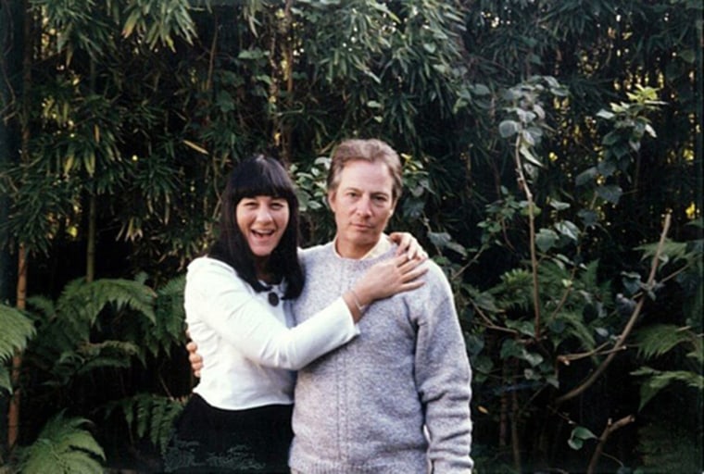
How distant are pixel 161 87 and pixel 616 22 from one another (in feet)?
4.70

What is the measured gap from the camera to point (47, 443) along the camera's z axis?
8.56 ft

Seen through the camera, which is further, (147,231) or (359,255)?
(147,231)

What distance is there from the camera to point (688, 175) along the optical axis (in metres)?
2.90

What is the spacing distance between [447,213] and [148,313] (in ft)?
3.18

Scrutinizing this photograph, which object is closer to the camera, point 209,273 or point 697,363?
point 209,273

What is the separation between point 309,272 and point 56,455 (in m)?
1.17

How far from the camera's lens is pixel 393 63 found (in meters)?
2.77

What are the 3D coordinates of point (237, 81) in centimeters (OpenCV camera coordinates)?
(-35, -47, 278)

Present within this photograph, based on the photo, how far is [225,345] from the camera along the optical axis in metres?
1.85

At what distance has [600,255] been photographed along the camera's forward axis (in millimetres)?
2918

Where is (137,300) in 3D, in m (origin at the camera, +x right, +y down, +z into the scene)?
(-0.63, 0.19, 2.68)

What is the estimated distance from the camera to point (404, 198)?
274cm

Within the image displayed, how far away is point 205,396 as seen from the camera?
1897mm

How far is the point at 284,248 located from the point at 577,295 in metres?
1.24

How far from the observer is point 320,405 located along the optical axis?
174 centimetres

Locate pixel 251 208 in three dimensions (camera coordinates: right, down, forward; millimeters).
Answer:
(-203, -57, 1856)

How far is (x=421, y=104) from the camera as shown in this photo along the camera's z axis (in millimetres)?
2838

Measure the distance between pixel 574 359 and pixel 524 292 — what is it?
0.86ft

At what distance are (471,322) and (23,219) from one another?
4.53ft
